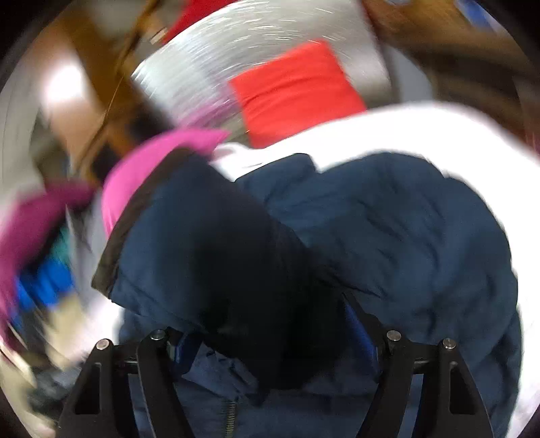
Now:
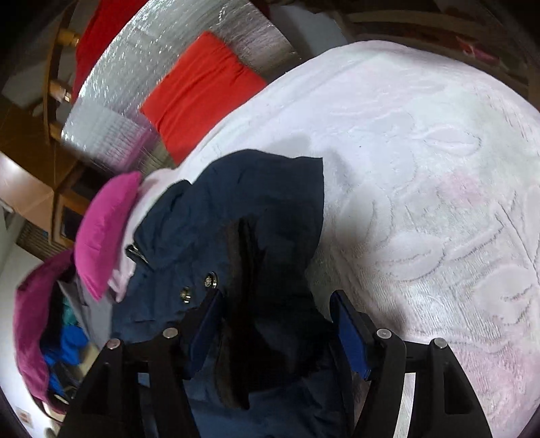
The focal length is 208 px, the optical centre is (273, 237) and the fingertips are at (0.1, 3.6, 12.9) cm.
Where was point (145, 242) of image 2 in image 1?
[255, 196]
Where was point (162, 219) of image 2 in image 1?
[289, 180]
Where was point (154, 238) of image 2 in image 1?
[271, 195]
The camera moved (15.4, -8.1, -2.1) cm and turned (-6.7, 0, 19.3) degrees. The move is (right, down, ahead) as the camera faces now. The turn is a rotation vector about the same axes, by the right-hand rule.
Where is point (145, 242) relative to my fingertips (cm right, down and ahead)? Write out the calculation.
In image 1: (255, 196)
Lens distortion: too large to triangulate
Estimated depth ≈ 28.3 cm
Right of the camera ≈ -20.1 cm
Down from the camera ≈ 0.8 cm
Offset = (right, down, depth) − fingertips = (-20.1, 0.8, 28.3) − (0.1, 3.6, 12.9) = (-20.2, -2.8, 15.4) cm
Between the fingers? no
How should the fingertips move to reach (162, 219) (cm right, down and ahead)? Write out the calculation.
In image 1: (289, 180)
Lens distortion: too large to triangulate
Estimated depth ≈ 27.7 cm
Right of the camera ≈ -16.5 cm
Down from the camera ≈ -2.6 cm
Offset = (right, down, depth) − fingertips = (-16.5, -2.6, 27.7) − (0.1, 3.6, 12.9) = (-16.6, -6.2, 14.8) cm
Between the fingers? no
